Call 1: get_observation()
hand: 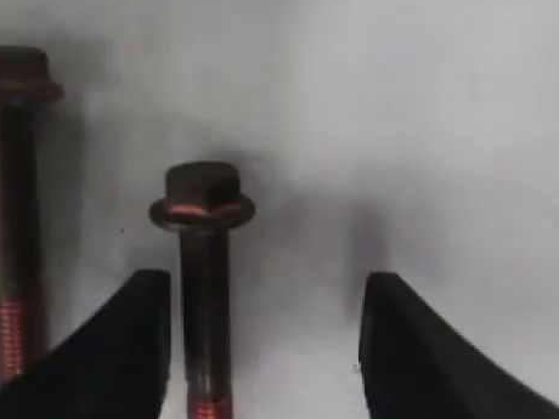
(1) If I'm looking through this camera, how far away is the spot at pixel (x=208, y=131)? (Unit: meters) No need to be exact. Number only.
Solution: 0.13
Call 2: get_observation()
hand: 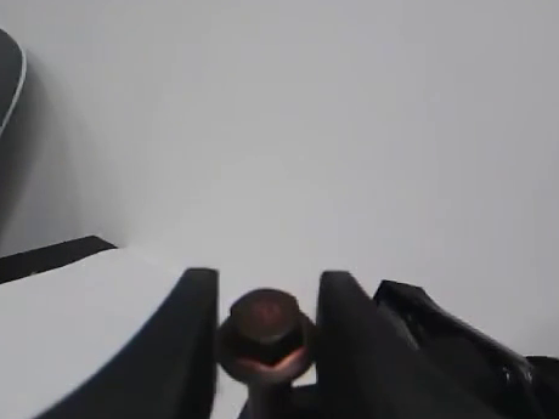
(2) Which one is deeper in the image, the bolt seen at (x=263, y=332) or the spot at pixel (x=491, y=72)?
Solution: spot at pixel (x=491, y=72)
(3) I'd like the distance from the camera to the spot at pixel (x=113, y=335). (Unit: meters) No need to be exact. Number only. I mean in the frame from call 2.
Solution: 0.64
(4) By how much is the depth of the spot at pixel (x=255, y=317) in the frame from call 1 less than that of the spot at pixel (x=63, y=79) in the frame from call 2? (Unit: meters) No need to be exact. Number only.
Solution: 0.74
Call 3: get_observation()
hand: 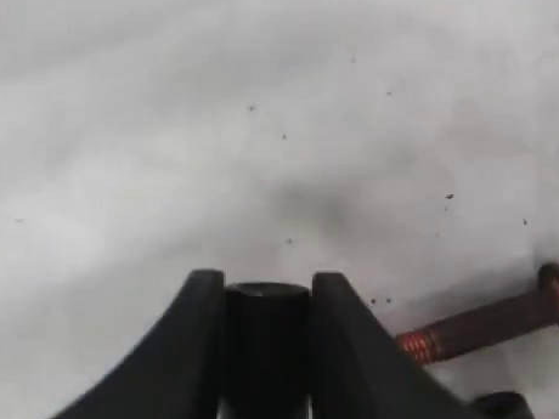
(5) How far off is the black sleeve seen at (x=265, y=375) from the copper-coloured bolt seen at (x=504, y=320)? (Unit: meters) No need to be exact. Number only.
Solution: 0.08
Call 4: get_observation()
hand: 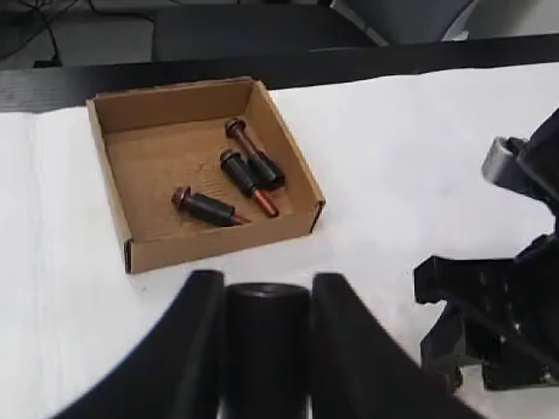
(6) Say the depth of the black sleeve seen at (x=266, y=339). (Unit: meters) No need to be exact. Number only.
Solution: 0.12
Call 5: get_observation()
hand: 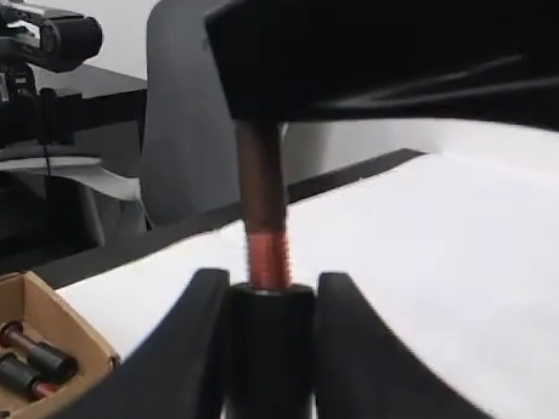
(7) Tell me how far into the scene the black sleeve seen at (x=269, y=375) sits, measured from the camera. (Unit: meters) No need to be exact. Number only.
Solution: 0.11
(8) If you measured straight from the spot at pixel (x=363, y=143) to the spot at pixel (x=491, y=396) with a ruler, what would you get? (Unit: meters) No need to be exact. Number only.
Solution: 0.62
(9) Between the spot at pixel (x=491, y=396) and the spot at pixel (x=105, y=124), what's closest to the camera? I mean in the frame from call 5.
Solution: spot at pixel (x=491, y=396)
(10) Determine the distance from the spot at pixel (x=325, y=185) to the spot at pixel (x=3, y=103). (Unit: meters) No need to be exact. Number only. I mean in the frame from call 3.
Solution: 0.09
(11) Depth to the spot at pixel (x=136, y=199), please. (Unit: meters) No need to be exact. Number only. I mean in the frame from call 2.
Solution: 0.85
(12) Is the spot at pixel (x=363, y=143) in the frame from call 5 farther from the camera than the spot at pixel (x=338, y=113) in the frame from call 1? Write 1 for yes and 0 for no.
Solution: 1
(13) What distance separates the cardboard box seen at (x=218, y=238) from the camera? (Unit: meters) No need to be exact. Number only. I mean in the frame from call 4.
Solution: 0.44
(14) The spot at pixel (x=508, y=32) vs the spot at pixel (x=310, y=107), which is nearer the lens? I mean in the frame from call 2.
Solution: spot at pixel (x=508, y=32)
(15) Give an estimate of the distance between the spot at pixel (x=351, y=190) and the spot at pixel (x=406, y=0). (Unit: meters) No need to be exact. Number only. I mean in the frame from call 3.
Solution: 0.06
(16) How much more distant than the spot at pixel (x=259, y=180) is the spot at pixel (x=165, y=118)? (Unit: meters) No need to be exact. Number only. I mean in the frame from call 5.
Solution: 1.07
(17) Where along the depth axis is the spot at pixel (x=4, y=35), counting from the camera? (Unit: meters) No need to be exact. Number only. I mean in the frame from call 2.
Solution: 0.89
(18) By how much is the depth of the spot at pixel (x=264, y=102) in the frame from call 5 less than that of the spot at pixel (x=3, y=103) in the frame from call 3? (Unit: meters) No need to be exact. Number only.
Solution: 0.05
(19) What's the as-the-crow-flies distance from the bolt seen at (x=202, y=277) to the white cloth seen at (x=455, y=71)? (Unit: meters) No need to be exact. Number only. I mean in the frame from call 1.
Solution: 0.07
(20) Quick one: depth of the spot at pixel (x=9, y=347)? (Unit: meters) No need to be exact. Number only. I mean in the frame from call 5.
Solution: 0.46
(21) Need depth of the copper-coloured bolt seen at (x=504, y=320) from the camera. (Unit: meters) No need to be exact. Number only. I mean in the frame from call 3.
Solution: 0.17
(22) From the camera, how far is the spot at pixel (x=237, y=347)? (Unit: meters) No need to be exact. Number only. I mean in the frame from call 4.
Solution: 0.12
